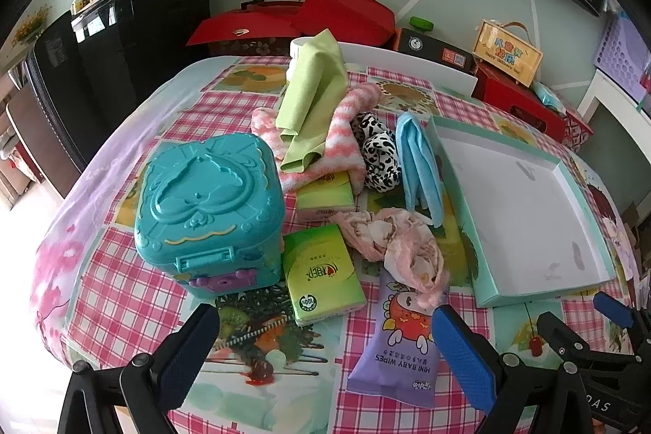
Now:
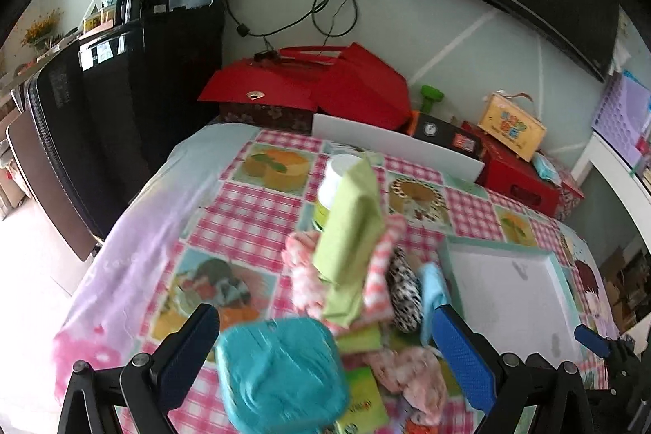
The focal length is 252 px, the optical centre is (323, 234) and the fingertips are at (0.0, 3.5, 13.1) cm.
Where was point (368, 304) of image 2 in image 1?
[330, 145]
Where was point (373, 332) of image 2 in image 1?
[342, 187]
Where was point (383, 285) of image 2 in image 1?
[348, 130]
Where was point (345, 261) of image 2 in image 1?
[304, 110]
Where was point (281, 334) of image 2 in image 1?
[211, 145]
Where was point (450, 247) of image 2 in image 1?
[438, 129]
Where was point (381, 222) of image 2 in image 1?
[345, 80]
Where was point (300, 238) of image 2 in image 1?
[266, 110]
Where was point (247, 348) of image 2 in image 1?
[171, 160]
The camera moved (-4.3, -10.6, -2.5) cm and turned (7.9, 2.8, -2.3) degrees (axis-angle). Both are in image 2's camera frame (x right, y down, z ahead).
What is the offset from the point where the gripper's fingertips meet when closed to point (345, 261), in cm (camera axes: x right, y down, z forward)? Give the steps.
Same point in image 1: (304, 110)
Lens distortion: too large to triangulate
Depth by eye ≈ 23.6 cm
Right of the camera = (x - centre x) × depth / focal length = (345 - 323) × 23.6 / 252 = 2.1 cm
Down from the camera = (y - centre y) × depth / focal length = (261 - 234) × 23.6 / 252 = 2.5 cm
From the fingertips = (right, down, depth) - fingertips = (2.1, 2.5, 23.6) - (0.0, 3.5, 13.1) = (2.1, -1.0, 10.5) cm
Is that point where the fingertips would close? no
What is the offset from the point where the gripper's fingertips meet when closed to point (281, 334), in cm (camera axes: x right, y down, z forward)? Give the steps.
Same point in image 1: (211, 145)
Lens distortion: too large to triangulate
Depth by eye ≈ 16.3 cm
Right of the camera ≈ -2.9 cm
Down from the camera ≈ 6.9 cm
From the fingertips = (right, down, depth) - fingertips = (-2.9, 6.9, 16.3) - (0.0, 3.5, 13.1) = (-2.9, 3.4, 3.2) cm
Is that point where the fingertips would close? no
